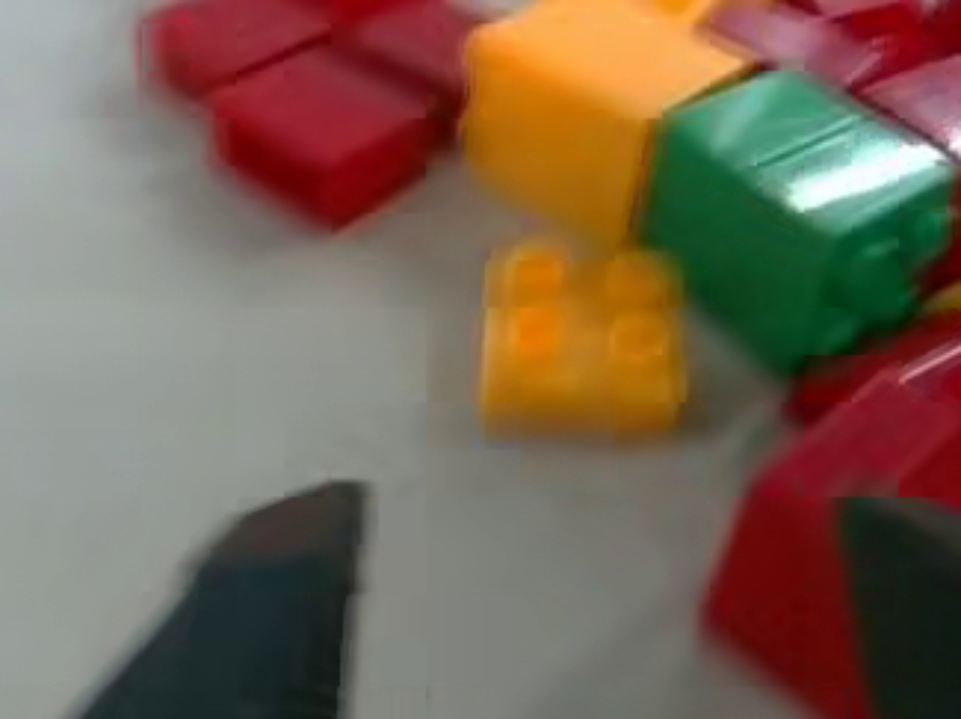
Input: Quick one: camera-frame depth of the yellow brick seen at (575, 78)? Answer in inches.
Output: 7.5 inches.
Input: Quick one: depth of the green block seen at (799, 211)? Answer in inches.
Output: 6.7 inches.
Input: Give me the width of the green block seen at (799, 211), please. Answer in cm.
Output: 4.8 centimeters.
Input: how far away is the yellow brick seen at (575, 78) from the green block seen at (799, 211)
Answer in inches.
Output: 1.8 inches.
